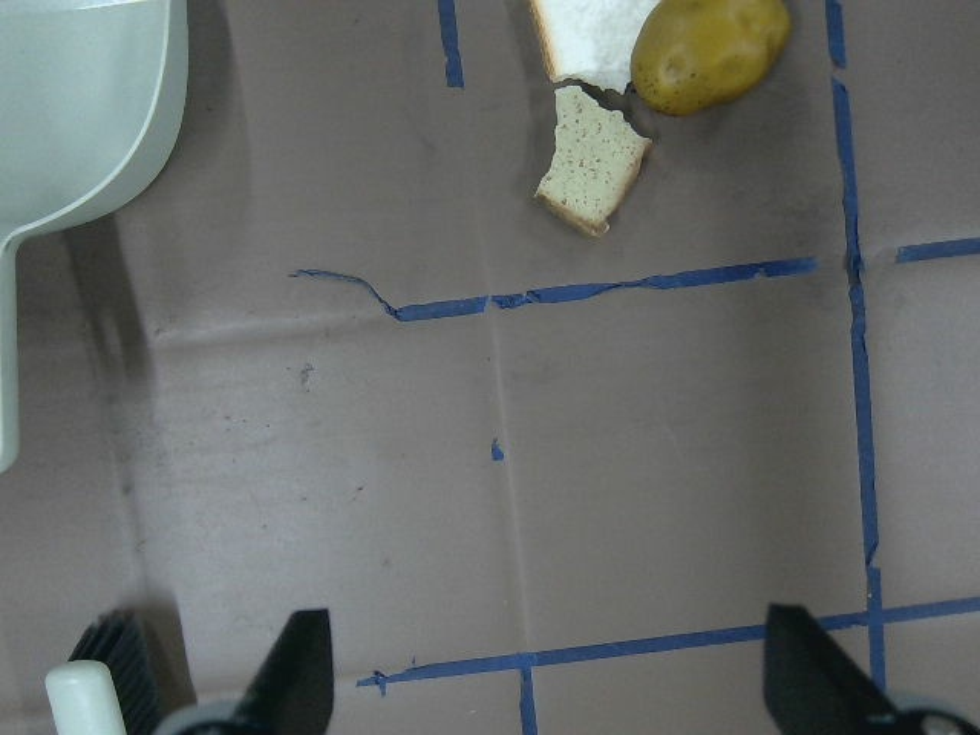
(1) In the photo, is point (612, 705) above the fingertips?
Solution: No.
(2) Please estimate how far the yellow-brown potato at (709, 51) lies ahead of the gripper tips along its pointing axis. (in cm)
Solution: 25.2 centimeters.
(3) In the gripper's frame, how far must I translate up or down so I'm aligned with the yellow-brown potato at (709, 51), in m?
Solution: Up 0.204 meters.
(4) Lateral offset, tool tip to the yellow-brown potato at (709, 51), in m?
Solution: Right 0.105 meters.
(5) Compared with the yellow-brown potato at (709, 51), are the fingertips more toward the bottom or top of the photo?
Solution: Bottom.
